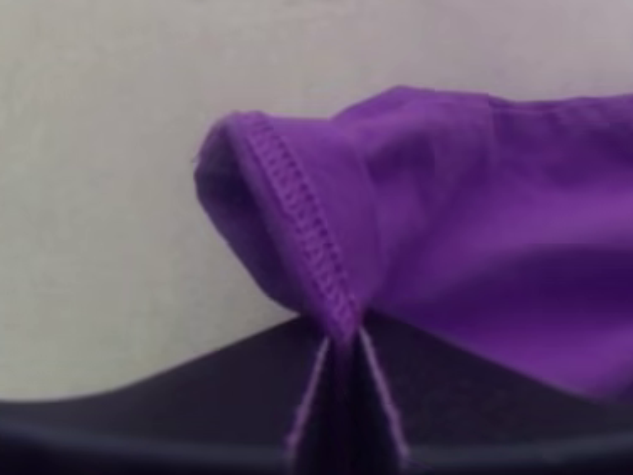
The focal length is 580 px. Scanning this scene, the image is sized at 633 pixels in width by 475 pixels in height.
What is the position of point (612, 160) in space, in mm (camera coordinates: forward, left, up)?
(154, -87, 21)

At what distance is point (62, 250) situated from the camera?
16.2 cm

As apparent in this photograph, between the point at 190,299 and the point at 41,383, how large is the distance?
5.5 cm

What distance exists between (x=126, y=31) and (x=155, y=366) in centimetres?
10.4

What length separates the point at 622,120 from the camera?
15.2 centimetres

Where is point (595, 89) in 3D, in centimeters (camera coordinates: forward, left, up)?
(18.4, -9.9, 5.1)

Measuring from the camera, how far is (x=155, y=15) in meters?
0.171

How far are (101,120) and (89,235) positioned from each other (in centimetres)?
3.6

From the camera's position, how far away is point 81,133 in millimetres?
166

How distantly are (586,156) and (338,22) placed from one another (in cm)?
8.8

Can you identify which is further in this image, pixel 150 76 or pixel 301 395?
pixel 150 76

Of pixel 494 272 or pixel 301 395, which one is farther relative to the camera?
pixel 494 272

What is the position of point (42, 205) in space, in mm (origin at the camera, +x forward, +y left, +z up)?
(163, 83, 8)

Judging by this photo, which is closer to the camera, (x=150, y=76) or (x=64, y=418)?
(x=64, y=418)

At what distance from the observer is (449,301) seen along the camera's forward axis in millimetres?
144

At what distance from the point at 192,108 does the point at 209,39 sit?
2.3 centimetres

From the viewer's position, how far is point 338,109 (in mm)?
174

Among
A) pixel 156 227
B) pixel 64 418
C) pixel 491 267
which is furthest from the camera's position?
pixel 156 227

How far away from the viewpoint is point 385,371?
70 mm

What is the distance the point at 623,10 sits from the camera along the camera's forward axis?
7.44 inches

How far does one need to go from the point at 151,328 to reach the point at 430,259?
3.21 inches

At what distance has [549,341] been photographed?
0.493ft

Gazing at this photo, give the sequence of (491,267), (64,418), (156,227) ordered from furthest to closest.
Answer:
(156,227)
(491,267)
(64,418)
